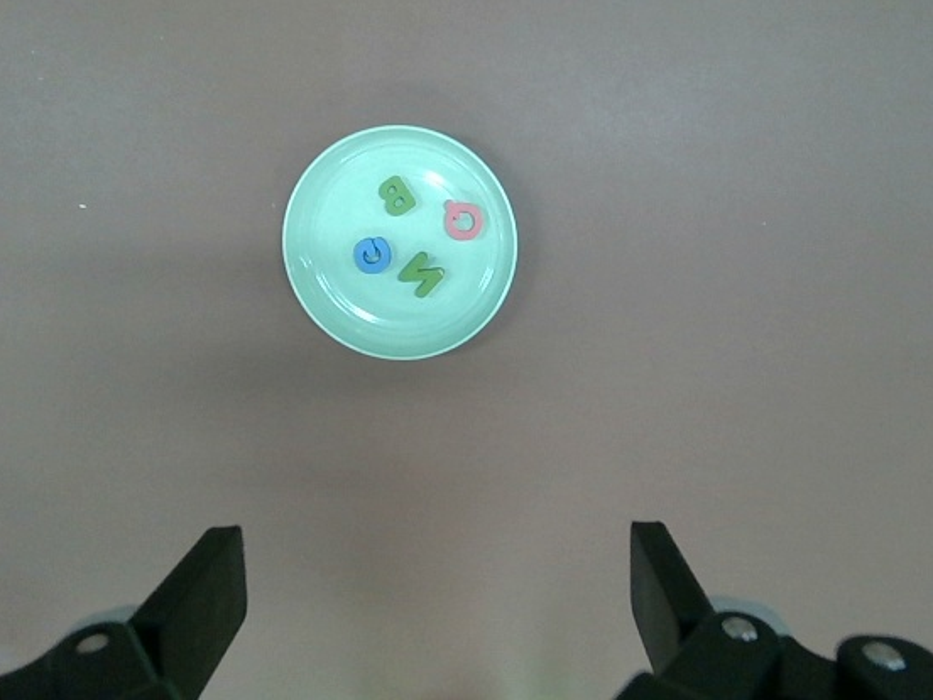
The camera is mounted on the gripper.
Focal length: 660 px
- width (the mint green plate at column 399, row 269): 7.7 inches
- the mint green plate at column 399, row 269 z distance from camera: 22.6 inches
